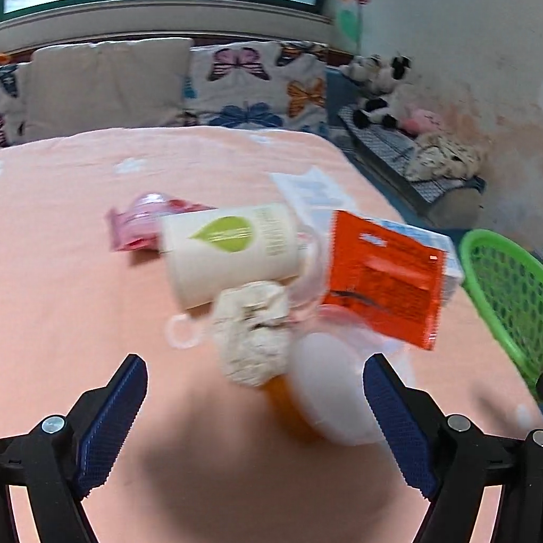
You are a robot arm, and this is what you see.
* **required jaw opening for the paper cup at column 214, row 252 (millimeters):** 48
* **the paper cup at column 214, row 252 len (millimeters):** 81
* **the pink blanket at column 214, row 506 distance from lens (millimeters):** 142
* **farther from camera (the paper cup at column 214, row 252 vs the orange-red snack bag):** orange-red snack bag
